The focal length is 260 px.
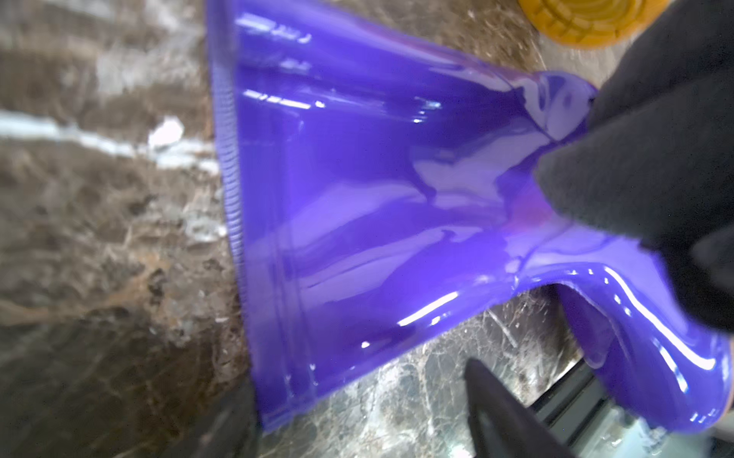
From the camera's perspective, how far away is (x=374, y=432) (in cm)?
12.7

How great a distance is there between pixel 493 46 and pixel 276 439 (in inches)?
11.46

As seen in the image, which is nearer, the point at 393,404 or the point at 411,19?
the point at 393,404

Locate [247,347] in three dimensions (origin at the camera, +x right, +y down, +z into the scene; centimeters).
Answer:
(-4.7, 4.4, 10.1)

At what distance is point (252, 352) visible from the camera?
9.9 centimetres

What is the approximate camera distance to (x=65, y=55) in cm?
8.1

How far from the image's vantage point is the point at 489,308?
0.601ft

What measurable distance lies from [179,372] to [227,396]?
2.8 centimetres

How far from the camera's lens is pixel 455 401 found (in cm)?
15.7

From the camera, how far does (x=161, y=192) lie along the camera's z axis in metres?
0.091

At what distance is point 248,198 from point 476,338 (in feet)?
0.524

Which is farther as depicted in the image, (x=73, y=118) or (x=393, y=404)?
(x=393, y=404)

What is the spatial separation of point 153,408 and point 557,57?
420 millimetres

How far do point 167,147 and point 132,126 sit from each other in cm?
1.1

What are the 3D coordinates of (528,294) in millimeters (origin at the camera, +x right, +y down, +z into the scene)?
(131, 50, 211)

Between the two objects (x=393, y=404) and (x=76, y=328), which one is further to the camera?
(x=393, y=404)

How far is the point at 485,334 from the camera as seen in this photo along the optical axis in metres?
0.178

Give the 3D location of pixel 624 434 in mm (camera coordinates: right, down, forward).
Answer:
(269, 202, 272)

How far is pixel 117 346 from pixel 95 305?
0.014 metres

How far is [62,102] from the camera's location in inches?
3.13

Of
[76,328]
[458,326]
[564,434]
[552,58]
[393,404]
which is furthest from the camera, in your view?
[552,58]

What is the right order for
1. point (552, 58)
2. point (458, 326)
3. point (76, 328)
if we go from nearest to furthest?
point (76, 328) → point (458, 326) → point (552, 58)

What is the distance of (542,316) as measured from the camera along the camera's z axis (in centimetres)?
22.0
